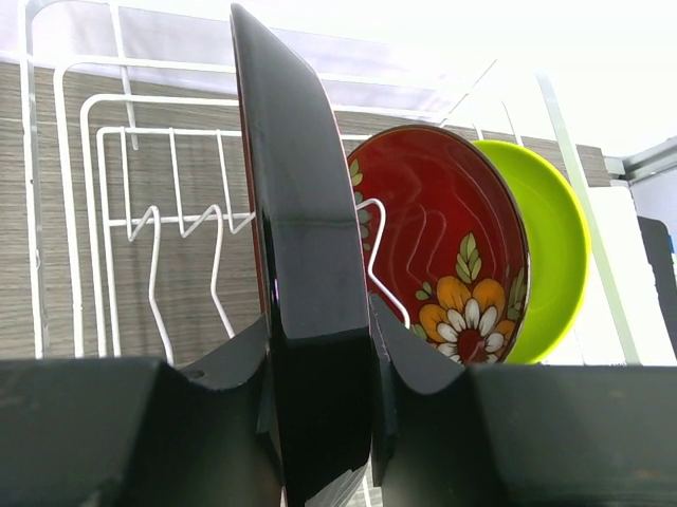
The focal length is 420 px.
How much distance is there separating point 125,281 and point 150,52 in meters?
0.153

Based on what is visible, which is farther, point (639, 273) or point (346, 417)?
point (639, 273)

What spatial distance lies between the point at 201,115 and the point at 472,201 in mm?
209

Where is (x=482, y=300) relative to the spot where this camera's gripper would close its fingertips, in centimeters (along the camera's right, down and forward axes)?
(6.8, 0.4, 3.9)

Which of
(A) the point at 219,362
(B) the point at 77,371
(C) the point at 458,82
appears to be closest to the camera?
(B) the point at 77,371

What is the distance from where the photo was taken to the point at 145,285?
0.848 ft

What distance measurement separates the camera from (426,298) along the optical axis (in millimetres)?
208

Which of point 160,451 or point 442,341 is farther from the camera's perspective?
point 442,341

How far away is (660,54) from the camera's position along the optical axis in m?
0.328

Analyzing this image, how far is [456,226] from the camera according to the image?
19.9cm

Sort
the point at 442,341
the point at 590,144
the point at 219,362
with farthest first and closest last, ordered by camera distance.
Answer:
the point at 590,144 → the point at 442,341 → the point at 219,362

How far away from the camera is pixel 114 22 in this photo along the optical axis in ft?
0.795

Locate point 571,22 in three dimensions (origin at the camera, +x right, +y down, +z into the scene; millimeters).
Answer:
(161, -160, 284)

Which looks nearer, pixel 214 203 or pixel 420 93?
pixel 214 203

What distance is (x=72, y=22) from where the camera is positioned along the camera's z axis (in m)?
0.242

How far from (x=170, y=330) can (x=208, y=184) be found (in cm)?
10.3

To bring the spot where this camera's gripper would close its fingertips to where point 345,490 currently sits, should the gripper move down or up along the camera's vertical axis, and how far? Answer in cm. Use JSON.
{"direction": "down", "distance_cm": 3.7}

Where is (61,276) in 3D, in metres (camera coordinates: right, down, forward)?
(-0.164, 0.014, 0.242)

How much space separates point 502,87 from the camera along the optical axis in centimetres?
34.8

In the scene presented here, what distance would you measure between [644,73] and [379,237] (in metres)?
0.308

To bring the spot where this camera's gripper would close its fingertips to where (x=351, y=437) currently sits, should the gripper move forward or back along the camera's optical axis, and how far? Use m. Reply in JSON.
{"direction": "back", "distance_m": 0.058}

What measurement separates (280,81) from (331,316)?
5.7 cm

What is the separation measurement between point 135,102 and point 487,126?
31.1 centimetres

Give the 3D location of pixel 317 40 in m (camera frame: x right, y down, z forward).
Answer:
(-0.015, -0.143, 0.277)

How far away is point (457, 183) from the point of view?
0.197 m

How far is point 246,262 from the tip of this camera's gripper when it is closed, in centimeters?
15.1

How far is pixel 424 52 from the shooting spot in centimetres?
29.7
